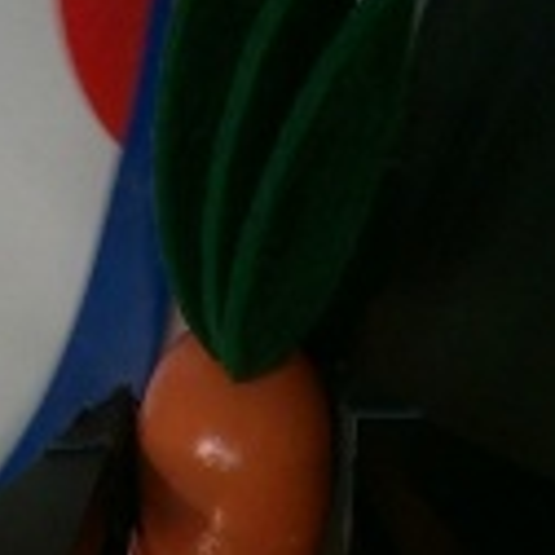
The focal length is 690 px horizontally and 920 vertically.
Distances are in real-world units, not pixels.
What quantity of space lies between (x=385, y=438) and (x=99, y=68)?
0.09 m

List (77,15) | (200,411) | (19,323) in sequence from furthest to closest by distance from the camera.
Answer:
(19,323) > (77,15) > (200,411)

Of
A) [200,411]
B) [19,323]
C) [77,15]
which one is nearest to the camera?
[200,411]

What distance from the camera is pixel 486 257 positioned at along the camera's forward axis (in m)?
0.15

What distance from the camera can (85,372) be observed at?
170mm

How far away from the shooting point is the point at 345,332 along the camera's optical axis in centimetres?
16.4

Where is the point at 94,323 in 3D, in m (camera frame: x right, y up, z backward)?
(-0.045, -0.008, -0.165)

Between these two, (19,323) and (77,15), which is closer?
(77,15)

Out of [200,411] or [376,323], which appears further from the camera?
[376,323]

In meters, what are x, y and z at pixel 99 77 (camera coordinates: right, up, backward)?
(-0.039, 0.033, -0.151)

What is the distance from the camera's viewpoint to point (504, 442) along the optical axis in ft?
0.54

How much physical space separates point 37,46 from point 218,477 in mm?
88

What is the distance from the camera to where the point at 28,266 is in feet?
0.57

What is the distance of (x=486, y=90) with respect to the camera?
5.55 inches

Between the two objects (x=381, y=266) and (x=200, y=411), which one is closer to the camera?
(x=200, y=411)

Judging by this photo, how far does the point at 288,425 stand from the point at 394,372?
0.174 ft

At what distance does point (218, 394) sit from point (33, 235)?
0.08 m

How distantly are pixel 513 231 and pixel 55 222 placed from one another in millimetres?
105

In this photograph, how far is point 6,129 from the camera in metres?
0.16

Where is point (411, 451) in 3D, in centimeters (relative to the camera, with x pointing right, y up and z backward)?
(2.0, -2.0, -10.7)

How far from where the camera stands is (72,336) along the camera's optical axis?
16.8cm

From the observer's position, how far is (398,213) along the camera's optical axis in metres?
0.15

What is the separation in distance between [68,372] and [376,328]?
7.7cm
